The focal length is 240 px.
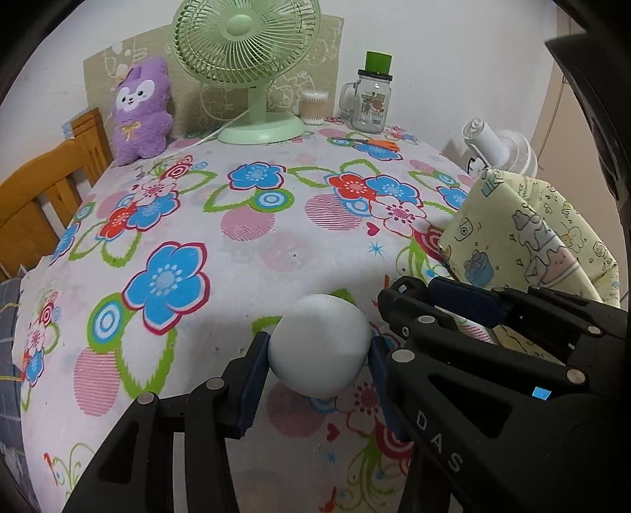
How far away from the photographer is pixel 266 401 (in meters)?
0.126

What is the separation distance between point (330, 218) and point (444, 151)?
0.752 m

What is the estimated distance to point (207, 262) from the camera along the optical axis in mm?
188

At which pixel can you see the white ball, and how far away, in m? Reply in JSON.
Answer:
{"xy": [320, 345], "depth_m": 0.104}

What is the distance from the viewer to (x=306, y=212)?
238mm

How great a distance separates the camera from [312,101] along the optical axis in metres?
0.408

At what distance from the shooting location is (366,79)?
356 millimetres

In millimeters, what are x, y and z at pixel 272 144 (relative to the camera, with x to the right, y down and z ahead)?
(-77, -221, 360)

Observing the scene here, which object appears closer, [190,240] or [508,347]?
[508,347]

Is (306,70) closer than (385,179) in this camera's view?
No

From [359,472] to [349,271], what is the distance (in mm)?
145

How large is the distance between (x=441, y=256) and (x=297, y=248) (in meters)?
0.139

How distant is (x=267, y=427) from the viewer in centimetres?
11.6

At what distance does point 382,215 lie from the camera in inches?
9.73

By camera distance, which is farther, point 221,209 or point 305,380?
point 221,209

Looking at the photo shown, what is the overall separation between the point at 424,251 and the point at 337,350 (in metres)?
0.157

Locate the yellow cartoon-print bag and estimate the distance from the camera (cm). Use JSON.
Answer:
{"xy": [520, 244], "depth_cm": 12.2}

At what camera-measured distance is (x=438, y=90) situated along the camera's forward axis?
1.661ft

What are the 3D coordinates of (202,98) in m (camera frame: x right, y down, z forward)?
(-0.249, -0.382, 0.374)
